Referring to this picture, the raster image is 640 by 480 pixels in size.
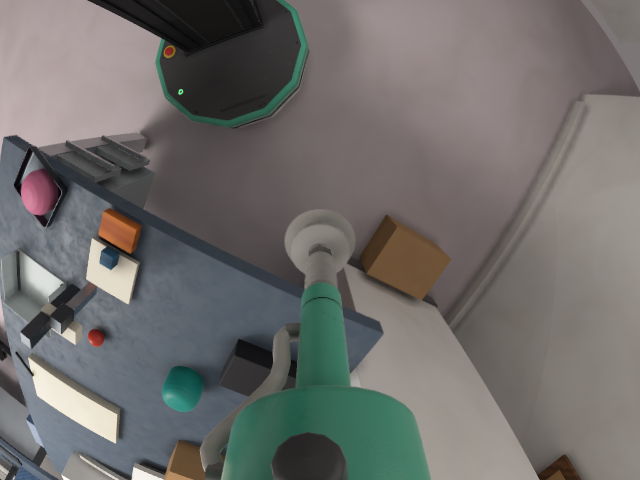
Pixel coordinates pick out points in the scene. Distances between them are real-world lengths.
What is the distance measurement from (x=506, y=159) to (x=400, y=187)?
0.60 meters

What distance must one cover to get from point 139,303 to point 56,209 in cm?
30.1

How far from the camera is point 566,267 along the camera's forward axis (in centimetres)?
101.6

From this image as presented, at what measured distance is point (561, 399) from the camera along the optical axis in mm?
764

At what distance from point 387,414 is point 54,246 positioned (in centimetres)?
83.2

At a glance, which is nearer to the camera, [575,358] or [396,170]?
[575,358]

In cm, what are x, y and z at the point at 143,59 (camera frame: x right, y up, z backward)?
(-79.8, 81.6, -102.8)

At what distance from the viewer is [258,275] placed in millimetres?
614

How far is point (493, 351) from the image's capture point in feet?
3.97

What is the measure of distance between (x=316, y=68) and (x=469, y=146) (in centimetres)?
78.5

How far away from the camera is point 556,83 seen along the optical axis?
44.61 inches

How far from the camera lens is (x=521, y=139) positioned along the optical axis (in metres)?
1.25

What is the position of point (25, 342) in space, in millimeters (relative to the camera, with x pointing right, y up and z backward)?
(-509, -177, -320)

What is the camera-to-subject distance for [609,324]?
714 millimetres

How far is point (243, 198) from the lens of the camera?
1.30m

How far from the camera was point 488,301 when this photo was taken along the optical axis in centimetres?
139.8

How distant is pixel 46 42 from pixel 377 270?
2140 mm

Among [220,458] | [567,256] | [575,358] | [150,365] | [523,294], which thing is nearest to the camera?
[220,458]

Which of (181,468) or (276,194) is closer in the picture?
(181,468)

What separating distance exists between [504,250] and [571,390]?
2.680 feet

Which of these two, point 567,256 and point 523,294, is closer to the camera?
point 567,256

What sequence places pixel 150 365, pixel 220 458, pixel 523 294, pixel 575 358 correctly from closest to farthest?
pixel 220 458 < pixel 150 365 < pixel 575 358 < pixel 523 294

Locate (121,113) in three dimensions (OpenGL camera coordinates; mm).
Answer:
(-927, 591, -1109)
